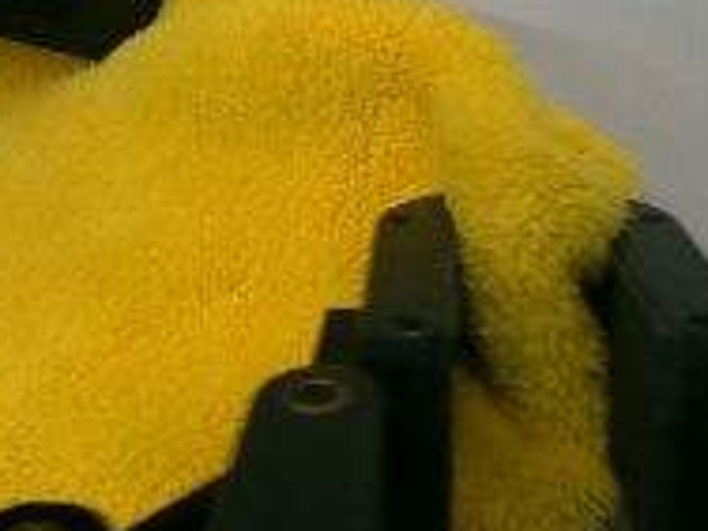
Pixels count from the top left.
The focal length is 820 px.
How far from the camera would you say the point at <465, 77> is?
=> around 98 mm
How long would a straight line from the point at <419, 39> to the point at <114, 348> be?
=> around 60 mm
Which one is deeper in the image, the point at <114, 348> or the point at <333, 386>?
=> the point at <114, 348>
